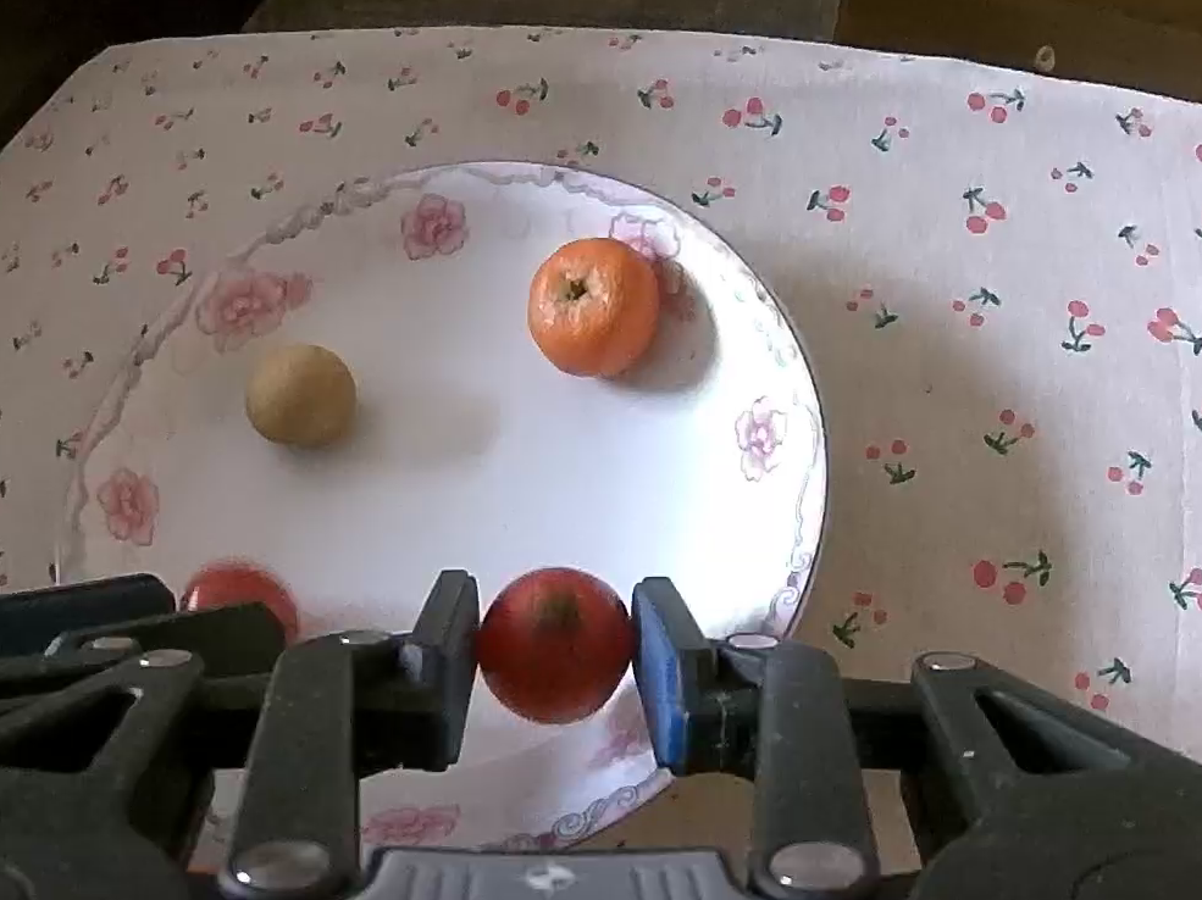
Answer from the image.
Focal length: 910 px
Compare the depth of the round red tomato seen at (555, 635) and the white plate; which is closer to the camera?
The round red tomato
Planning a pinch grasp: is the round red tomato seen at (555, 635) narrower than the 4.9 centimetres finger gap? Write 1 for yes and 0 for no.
1
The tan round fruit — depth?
22.8 centimetres
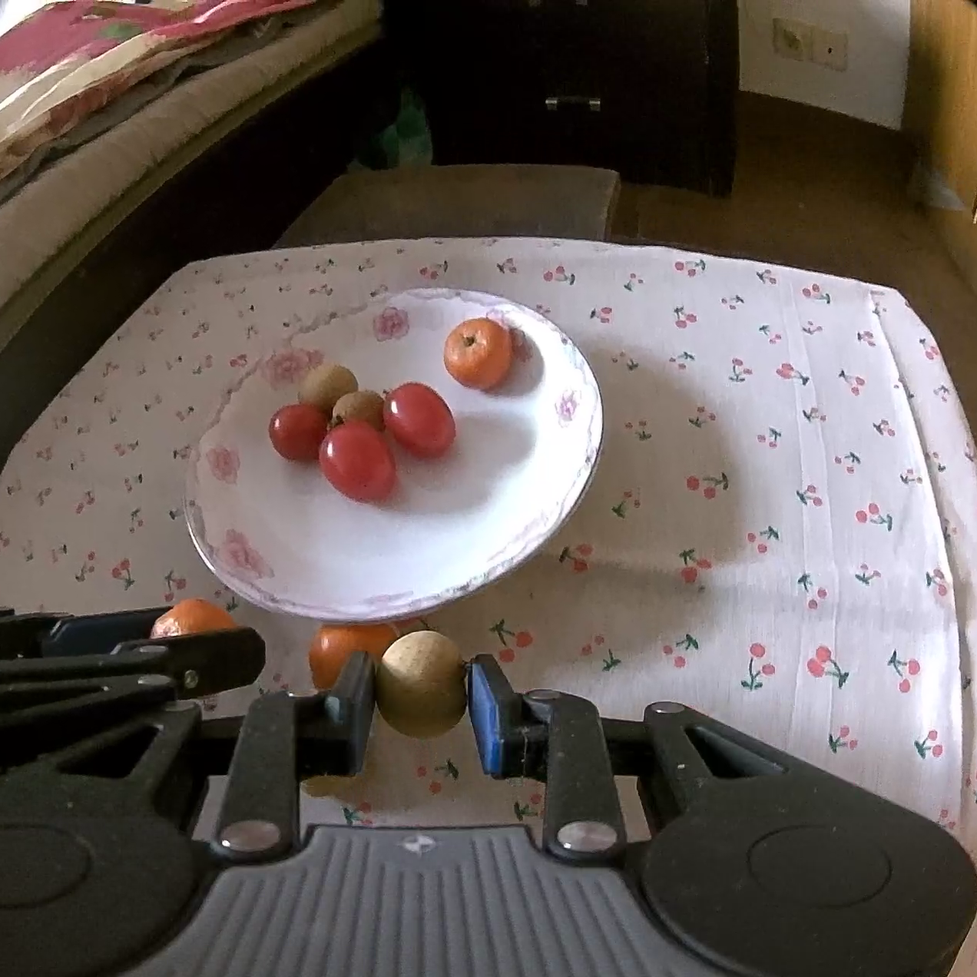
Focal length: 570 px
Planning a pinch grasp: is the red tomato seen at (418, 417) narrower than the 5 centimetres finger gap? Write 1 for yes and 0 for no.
1
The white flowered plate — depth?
24.9 centimetres
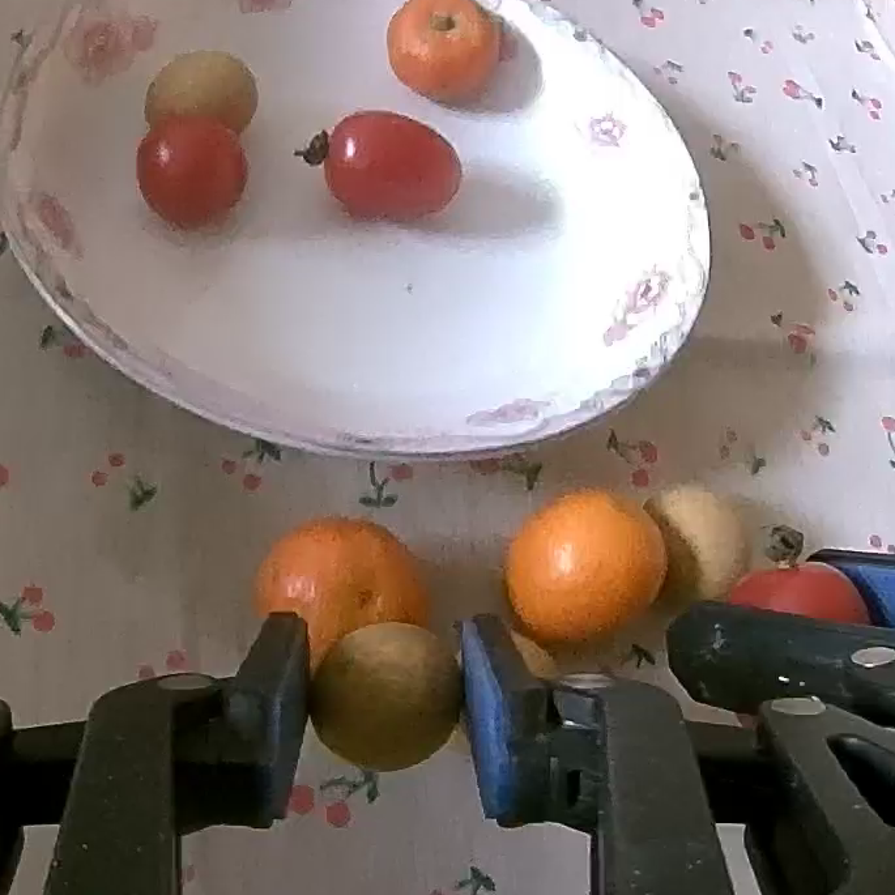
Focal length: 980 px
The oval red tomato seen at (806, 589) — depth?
16.5 centimetres
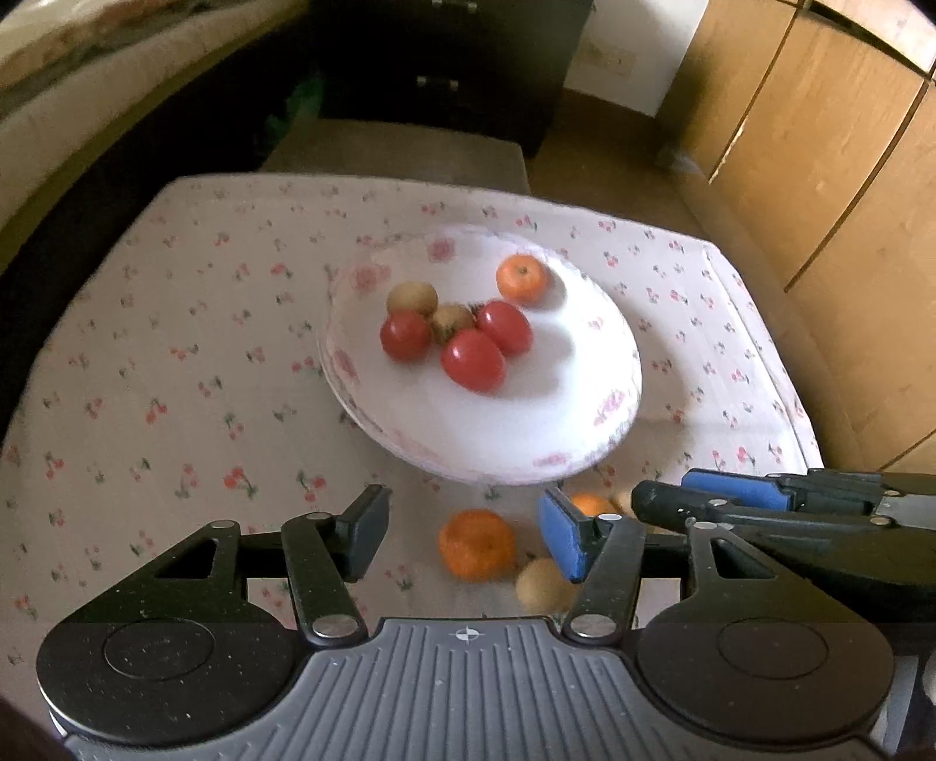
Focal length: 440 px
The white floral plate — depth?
25.5 centimetres
